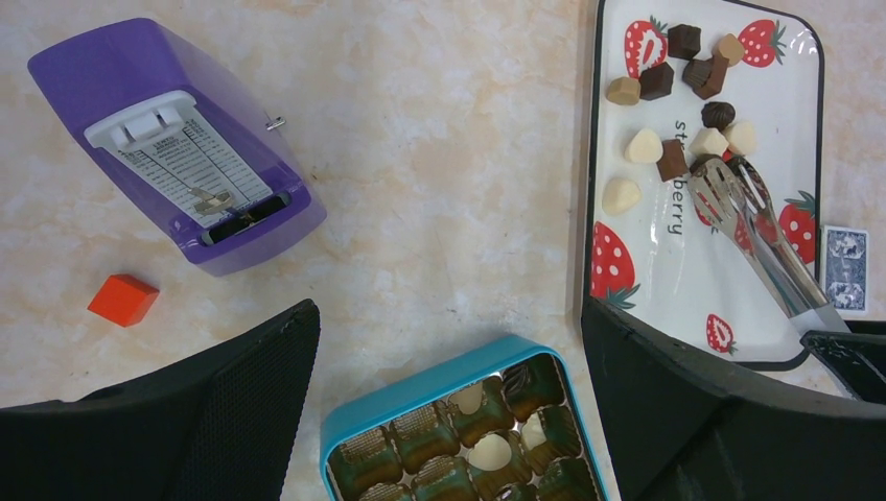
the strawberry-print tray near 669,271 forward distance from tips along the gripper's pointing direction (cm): 17.4
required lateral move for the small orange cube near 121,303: left
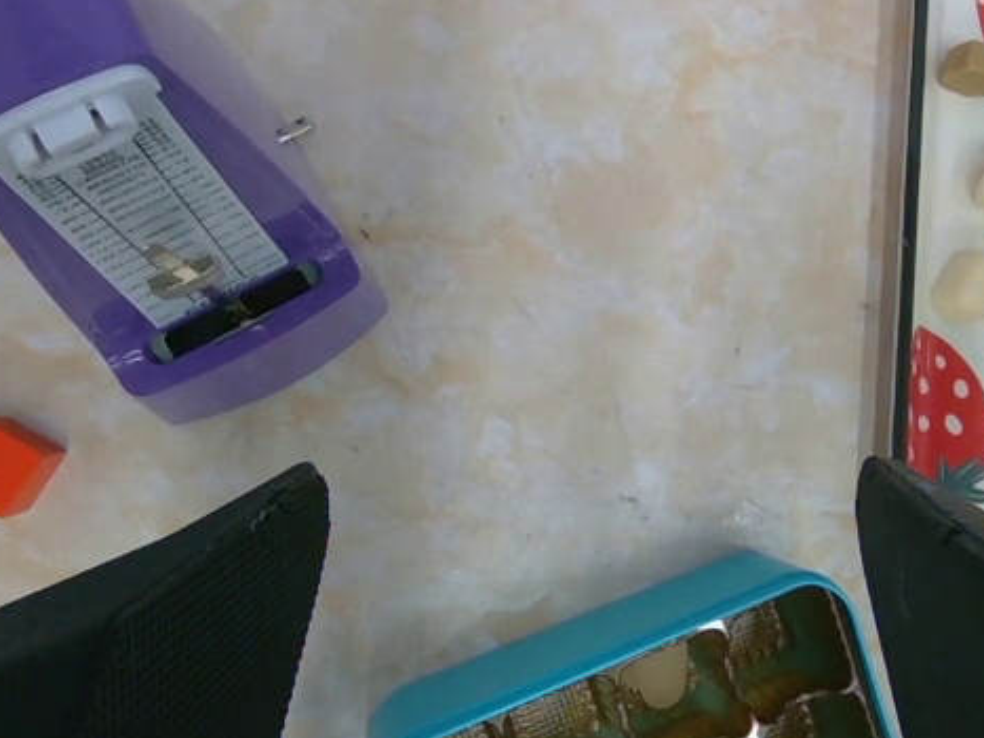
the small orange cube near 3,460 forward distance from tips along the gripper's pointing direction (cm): 8.7
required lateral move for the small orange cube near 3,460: left
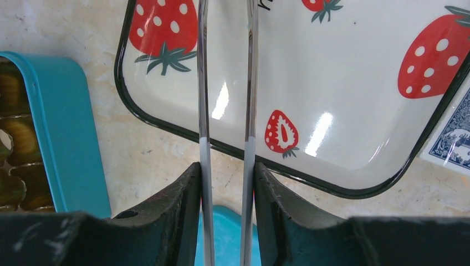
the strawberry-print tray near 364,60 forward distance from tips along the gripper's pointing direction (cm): 9.4
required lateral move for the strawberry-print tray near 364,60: right
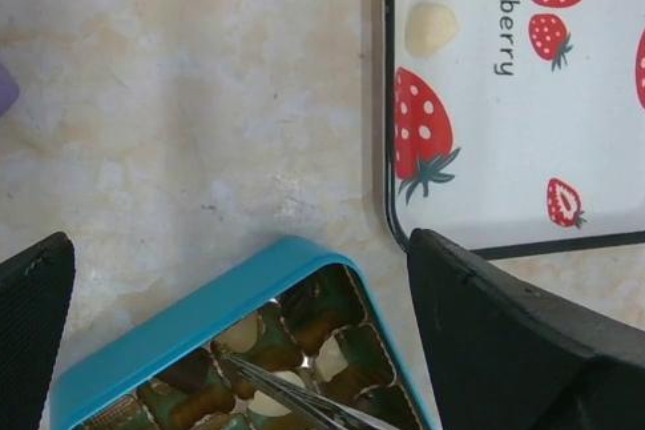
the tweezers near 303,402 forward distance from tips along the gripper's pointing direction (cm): 3.0
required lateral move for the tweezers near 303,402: right
